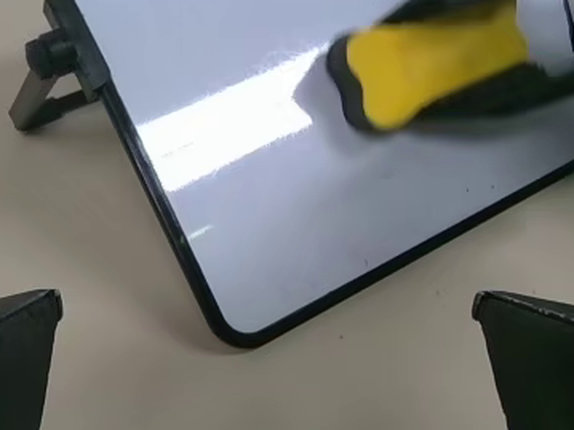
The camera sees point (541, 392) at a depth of 87mm.
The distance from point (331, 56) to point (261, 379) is 108mm.
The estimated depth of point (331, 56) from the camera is 216mm.
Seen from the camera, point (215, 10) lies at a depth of 204mm.
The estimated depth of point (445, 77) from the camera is 219mm.
